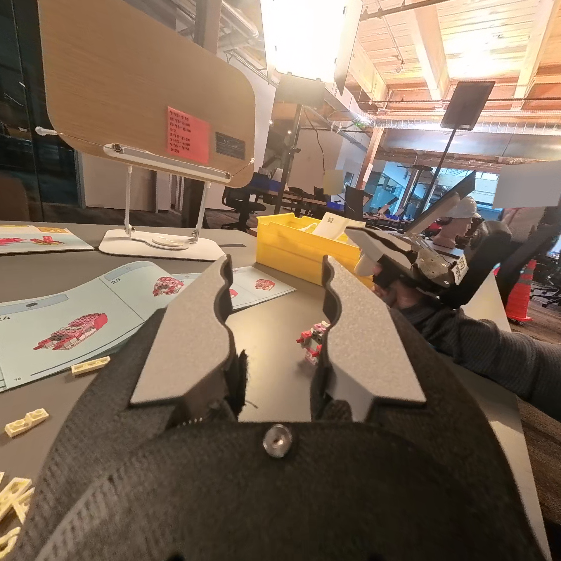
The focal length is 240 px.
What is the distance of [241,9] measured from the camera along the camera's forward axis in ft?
9.093

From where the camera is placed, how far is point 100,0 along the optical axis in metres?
0.345

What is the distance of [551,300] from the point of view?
151.98 inches

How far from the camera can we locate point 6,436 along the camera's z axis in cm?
13.6

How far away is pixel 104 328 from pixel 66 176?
4186mm

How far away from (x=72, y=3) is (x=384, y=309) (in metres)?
0.567

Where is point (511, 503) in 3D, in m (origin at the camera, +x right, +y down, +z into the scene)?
(0.044, 0.043, 0.045)

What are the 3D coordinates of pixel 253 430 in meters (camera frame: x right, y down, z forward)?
(-0.006, 0.033, 0.052)

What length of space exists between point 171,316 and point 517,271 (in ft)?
7.262

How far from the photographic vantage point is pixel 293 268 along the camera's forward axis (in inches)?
19.87

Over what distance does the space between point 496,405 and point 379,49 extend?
5820 mm

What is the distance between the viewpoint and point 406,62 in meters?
4.242

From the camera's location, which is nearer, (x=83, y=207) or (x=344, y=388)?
(x=344, y=388)

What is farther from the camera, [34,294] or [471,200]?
[471,200]

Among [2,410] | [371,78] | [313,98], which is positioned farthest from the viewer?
[371,78]

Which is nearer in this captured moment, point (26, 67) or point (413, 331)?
point (413, 331)

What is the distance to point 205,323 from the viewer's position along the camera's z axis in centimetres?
8.5

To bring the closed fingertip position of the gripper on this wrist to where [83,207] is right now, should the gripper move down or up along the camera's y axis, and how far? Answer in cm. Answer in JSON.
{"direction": "up", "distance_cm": 97.2}

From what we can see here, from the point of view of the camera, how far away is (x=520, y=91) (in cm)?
366.5

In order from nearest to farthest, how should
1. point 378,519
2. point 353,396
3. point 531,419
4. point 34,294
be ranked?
point 378,519, point 353,396, point 34,294, point 531,419

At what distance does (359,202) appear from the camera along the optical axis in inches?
96.83

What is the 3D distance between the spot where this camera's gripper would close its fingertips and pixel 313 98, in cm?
92.1

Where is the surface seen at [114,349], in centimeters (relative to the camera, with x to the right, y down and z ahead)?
(-14.9, 6.2, 21.1)

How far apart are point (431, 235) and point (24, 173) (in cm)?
453.9

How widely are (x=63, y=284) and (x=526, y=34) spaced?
5541 mm

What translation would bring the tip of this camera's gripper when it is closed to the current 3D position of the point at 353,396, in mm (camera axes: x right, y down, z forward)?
(20, 48, -86)

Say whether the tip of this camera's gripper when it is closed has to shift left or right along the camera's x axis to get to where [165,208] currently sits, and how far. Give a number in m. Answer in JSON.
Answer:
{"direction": "left", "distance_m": 1.988}
